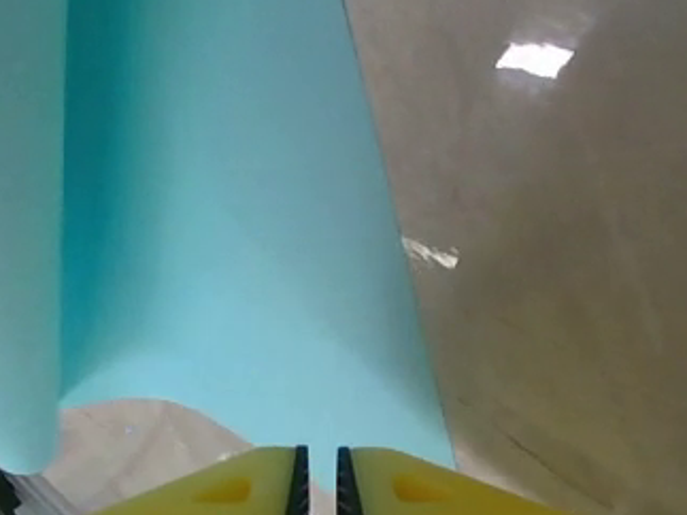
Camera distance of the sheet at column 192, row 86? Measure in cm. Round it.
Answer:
around 9 centimeters
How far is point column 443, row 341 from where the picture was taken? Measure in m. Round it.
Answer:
around 0.09 meters
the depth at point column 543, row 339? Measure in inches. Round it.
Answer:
around 3 inches
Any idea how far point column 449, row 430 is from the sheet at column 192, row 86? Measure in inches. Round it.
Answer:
around 2 inches
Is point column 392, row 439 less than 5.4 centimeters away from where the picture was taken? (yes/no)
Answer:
no
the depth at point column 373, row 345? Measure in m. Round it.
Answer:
around 0.10 meters
